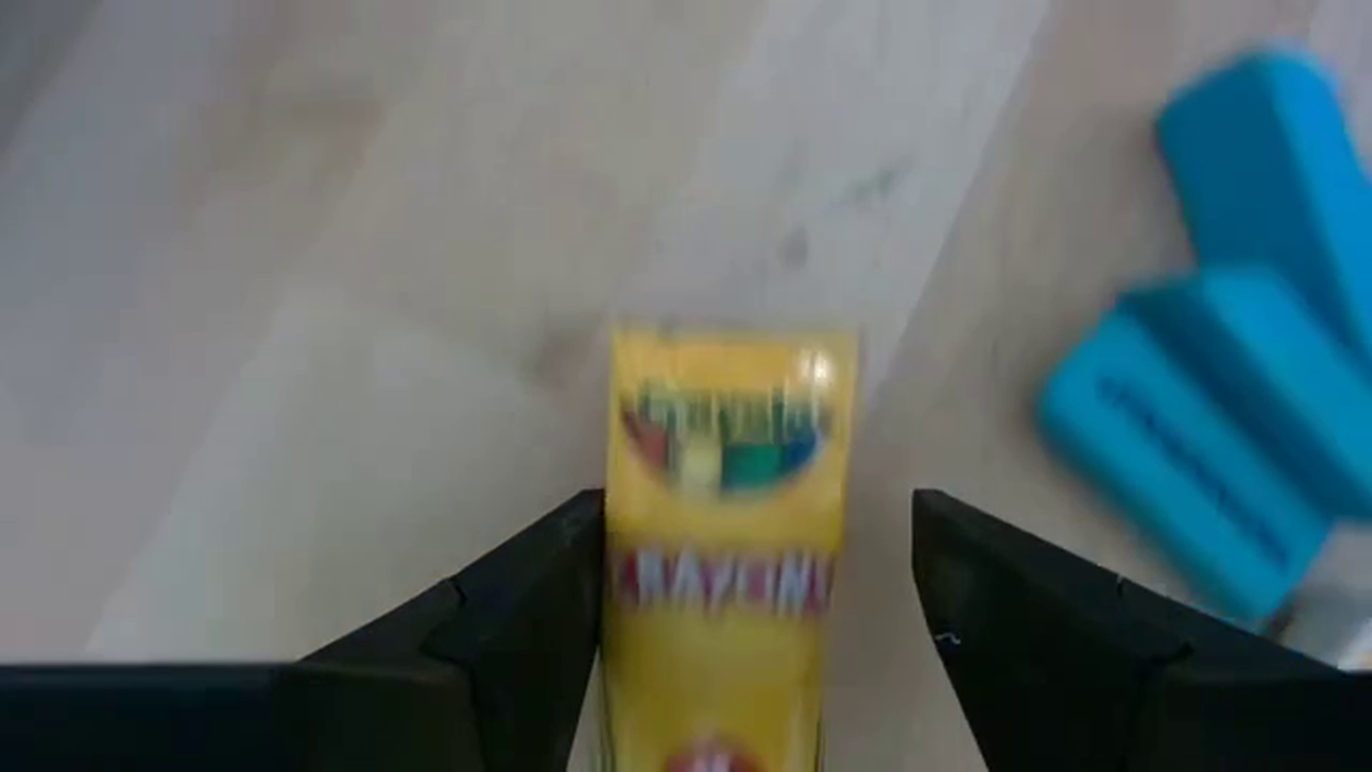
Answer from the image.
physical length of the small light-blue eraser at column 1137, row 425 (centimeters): 5
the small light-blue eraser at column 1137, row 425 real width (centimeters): 2
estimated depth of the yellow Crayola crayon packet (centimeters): 9
